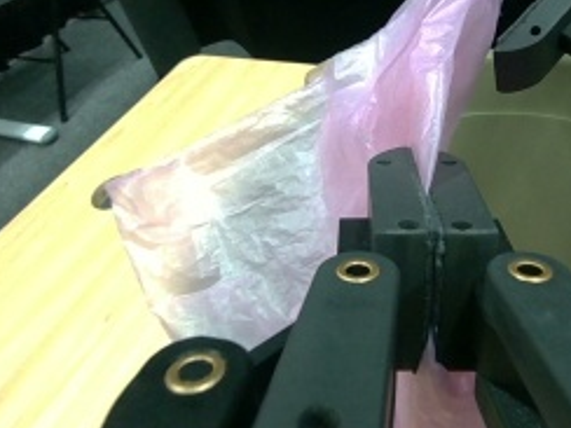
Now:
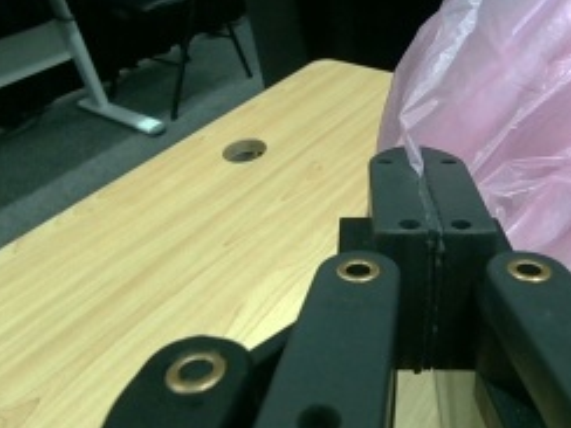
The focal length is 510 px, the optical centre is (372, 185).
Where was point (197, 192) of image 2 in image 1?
[67, 258]
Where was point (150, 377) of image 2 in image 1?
on the gripper
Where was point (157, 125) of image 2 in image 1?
[48, 131]
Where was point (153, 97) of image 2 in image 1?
[35, 100]
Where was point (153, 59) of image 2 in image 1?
[22, 58]
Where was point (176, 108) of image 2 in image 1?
[65, 109]
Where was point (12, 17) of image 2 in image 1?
out of view
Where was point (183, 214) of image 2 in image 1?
[54, 289]
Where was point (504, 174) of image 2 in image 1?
hidden
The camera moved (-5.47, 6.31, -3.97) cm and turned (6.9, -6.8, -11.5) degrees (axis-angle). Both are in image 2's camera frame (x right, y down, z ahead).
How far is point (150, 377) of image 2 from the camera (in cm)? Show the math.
Same point in image 1: it moves with the camera, so can't triangulate
Estimated depth: about 5.6 cm
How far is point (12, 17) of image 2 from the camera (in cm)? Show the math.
Same point in image 1: out of view, so can't triangulate
Estimated depth: about 181.3 cm
